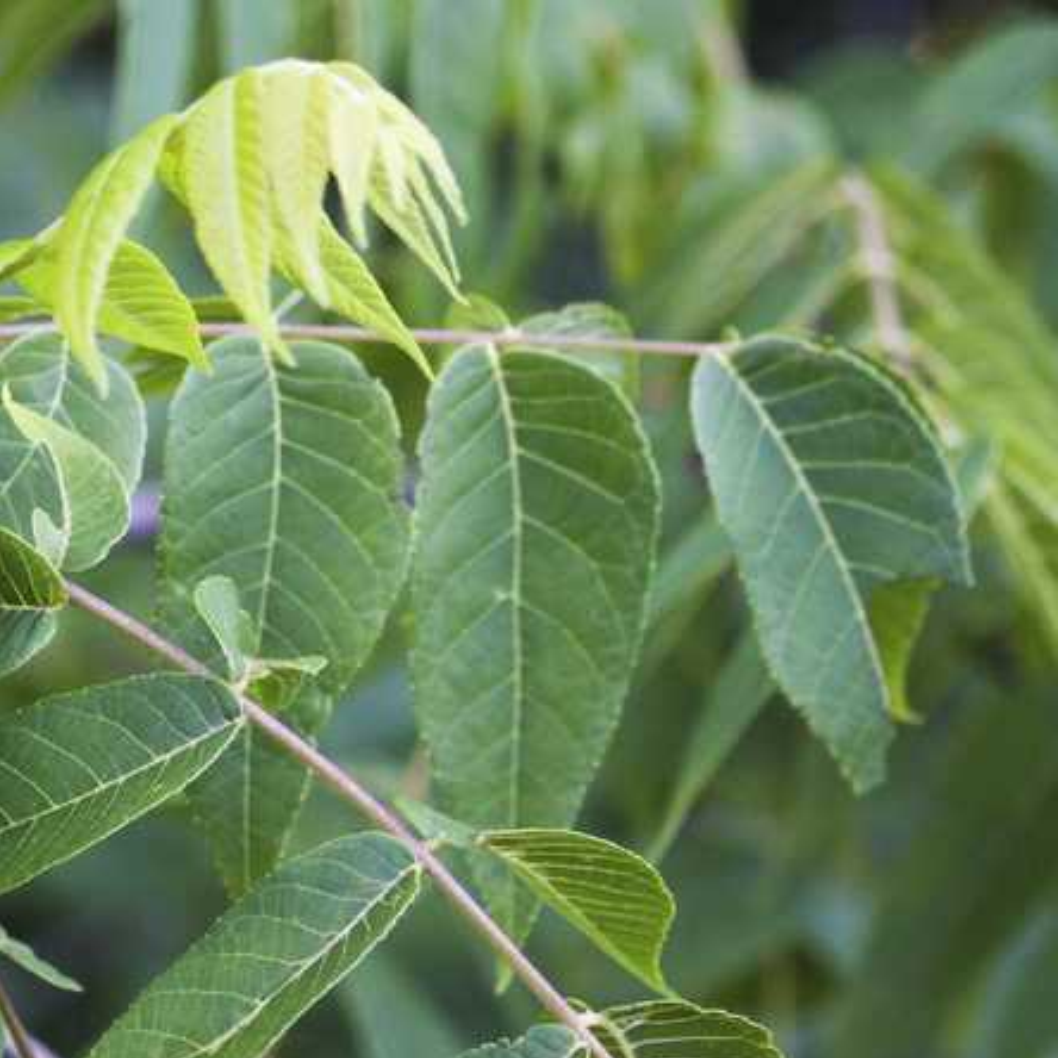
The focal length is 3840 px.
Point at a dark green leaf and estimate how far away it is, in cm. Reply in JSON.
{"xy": [825, 520], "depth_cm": 61.2}
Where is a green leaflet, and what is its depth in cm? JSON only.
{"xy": [527, 589], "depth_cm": 58.8}
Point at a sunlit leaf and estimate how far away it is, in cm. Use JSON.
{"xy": [220, 1002], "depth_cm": 50.9}
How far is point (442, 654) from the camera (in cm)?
58.4
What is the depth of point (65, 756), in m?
0.53
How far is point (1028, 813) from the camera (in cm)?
83.5
